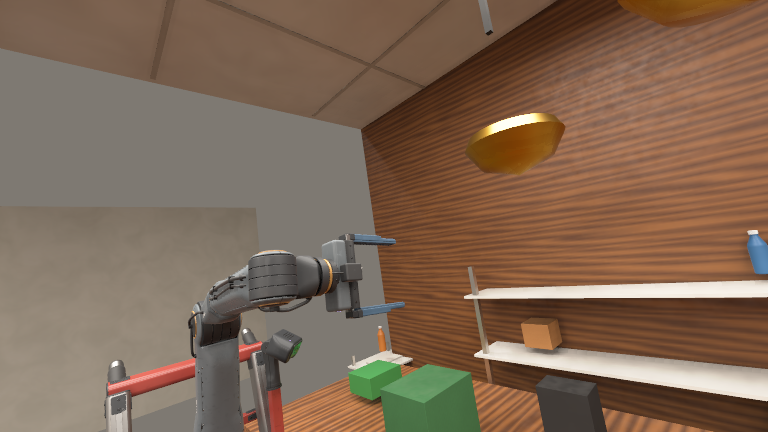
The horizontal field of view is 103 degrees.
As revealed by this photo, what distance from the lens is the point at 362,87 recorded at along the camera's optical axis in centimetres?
252.2

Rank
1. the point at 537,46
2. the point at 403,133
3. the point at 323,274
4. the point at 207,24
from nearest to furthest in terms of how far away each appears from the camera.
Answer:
the point at 323,274
the point at 207,24
the point at 537,46
the point at 403,133

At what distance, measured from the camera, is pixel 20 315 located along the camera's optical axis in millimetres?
4043

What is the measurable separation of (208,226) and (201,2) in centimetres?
493.9

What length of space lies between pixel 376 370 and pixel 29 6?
8.486 ft

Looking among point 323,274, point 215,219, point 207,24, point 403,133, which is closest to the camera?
point 323,274

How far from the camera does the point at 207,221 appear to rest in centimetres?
572.8

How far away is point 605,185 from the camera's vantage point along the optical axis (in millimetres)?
1718

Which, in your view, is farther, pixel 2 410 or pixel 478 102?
pixel 2 410

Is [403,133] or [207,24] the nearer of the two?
[207,24]

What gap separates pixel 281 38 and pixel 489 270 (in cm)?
205.1

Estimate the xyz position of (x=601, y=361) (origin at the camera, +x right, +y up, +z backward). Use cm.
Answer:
(113.8, -76.2, -161.8)

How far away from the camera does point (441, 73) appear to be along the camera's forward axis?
248.6 cm

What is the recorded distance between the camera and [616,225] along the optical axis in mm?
1684

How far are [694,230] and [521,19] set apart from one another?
5.119 ft

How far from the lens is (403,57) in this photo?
2.217 meters

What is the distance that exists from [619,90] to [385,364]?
2114mm

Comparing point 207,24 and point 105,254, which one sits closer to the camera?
point 207,24

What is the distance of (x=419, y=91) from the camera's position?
270.2 cm

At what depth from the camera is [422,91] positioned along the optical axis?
267.7 centimetres

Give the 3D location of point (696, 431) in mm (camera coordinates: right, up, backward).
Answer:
(1233, -850, -1220)

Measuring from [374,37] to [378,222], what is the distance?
65.50 inches

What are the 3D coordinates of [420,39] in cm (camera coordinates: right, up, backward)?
(24.3, 117.4, -205.6)
